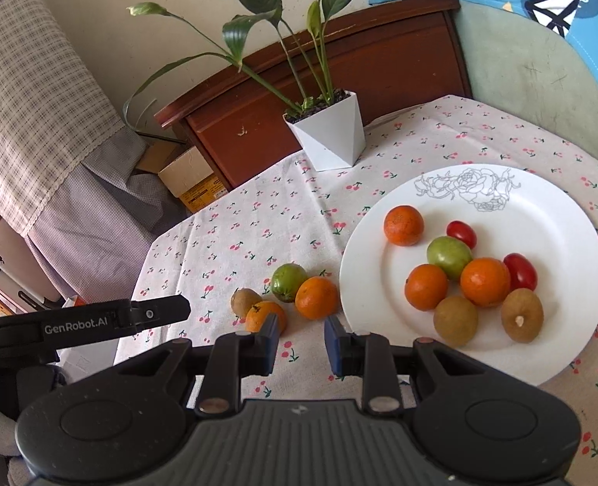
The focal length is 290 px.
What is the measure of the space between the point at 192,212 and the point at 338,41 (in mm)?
466

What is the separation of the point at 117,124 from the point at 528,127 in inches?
30.20

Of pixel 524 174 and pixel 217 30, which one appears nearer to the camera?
pixel 524 174

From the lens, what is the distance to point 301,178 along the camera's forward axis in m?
0.391

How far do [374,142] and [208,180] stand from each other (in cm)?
36.3

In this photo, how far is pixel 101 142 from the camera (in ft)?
1.556

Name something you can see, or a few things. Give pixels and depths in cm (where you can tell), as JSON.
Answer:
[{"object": "green fruit", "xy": [448, 253], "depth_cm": 16.8}, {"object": "white plate", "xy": [555, 209]}, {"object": "brown fruit", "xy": [241, 300], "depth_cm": 23.3}]

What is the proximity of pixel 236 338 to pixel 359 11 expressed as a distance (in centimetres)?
41.0

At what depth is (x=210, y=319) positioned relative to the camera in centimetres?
26.6

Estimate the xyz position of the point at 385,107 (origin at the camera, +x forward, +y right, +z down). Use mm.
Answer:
(403, 135, -213)

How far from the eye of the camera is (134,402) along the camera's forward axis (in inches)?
1.98

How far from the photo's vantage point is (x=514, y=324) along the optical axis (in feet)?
0.385

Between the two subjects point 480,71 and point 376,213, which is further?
point 480,71

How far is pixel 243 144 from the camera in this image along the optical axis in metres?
0.414

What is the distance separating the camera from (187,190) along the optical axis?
568 millimetres

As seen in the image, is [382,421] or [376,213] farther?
[376,213]

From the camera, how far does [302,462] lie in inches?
1.56

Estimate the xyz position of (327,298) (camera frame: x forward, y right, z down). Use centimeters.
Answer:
(20.1, 2.0, 3.9)
